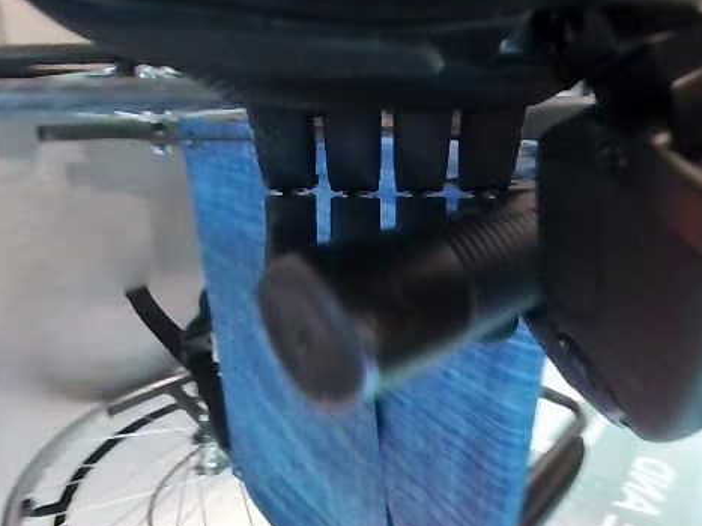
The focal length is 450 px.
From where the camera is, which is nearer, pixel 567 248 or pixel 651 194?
pixel 651 194

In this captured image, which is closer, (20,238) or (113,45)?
(113,45)

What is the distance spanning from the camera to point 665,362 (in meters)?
0.064

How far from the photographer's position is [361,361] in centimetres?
7.9

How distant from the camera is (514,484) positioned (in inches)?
8.46

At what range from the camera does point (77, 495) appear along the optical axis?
0.713 meters

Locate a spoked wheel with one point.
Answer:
(155, 516)

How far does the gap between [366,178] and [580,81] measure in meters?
0.079

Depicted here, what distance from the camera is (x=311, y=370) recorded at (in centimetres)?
9.1

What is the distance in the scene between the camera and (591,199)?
6.7cm

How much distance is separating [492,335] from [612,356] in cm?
3.7

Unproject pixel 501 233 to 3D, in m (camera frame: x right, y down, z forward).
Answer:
(0.032, -0.006, 0.094)

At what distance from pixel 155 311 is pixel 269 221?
0.752 m

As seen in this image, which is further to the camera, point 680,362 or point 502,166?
point 502,166

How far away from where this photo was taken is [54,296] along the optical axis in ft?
2.414

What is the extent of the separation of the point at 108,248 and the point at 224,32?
805mm

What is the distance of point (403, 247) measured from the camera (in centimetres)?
8.9

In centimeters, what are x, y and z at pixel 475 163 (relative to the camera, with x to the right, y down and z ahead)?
(3.3, -2.7, 11.9)
